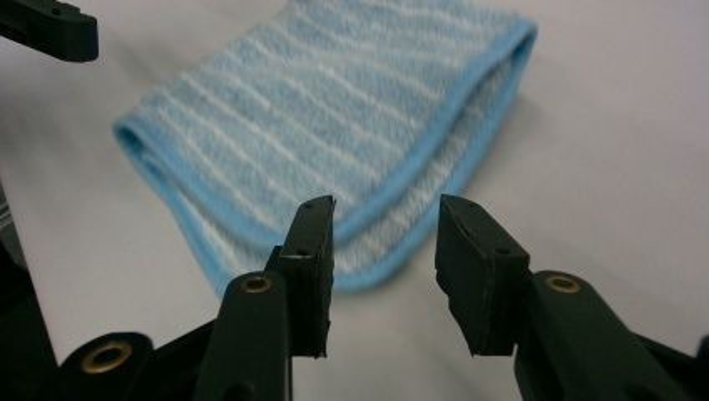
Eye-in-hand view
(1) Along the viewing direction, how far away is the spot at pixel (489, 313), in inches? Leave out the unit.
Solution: 2.8
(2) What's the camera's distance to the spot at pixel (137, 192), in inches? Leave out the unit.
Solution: 7.7
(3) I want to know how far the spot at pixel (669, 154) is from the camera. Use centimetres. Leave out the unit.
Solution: 15.5
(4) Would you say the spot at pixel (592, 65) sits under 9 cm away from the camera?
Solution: nope
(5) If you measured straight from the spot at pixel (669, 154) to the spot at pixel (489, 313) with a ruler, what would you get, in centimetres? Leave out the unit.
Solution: 14.5
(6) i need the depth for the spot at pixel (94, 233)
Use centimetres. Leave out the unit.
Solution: 18.7
